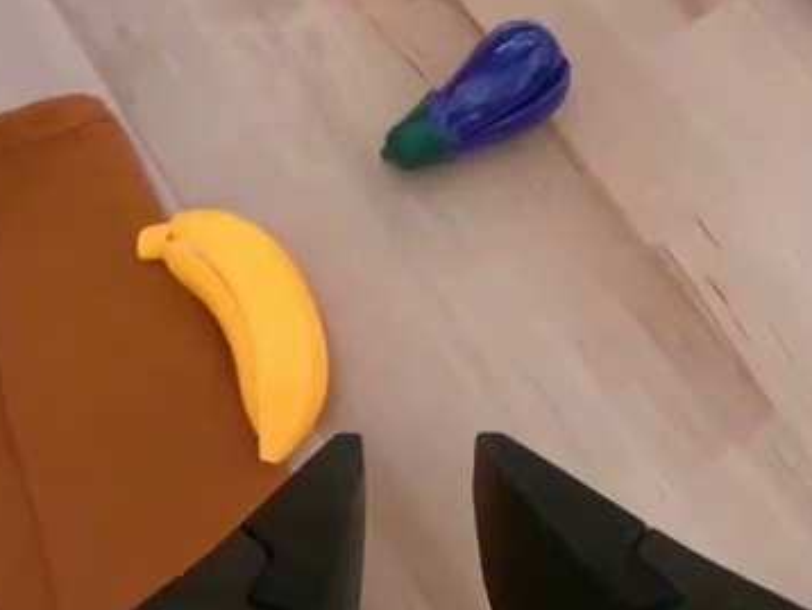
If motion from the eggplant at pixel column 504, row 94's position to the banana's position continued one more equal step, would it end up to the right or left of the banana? left
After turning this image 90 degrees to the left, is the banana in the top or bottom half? bottom
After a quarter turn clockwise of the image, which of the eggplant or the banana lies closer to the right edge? the eggplant
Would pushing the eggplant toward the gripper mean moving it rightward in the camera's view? no
